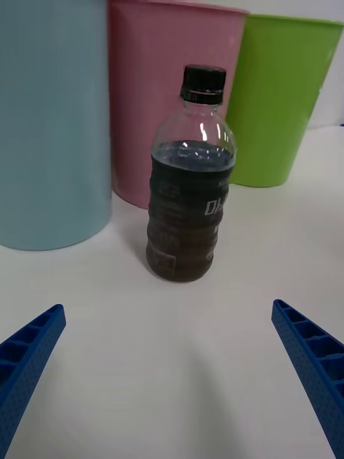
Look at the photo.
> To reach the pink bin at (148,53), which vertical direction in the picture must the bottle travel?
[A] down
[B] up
B
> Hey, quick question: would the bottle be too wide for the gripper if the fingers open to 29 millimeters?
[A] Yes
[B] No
A
